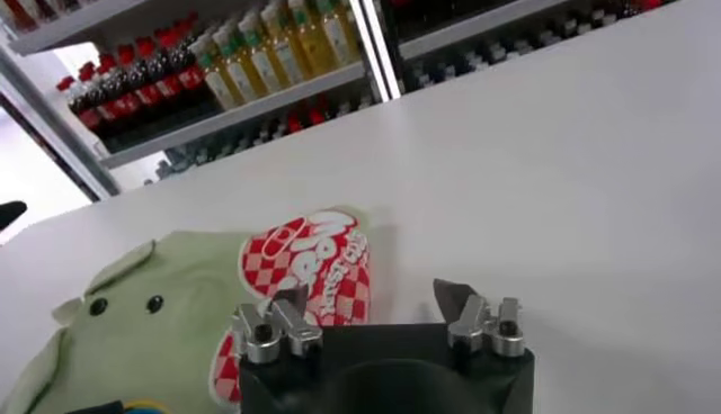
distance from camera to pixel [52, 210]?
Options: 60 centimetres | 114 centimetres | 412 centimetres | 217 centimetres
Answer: 217 centimetres
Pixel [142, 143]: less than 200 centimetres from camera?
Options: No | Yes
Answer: Yes
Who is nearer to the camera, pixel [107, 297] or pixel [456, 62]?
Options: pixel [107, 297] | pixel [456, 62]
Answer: pixel [107, 297]
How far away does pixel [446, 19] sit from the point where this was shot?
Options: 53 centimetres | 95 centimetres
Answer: 95 centimetres
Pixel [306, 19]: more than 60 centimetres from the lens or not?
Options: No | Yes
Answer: Yes
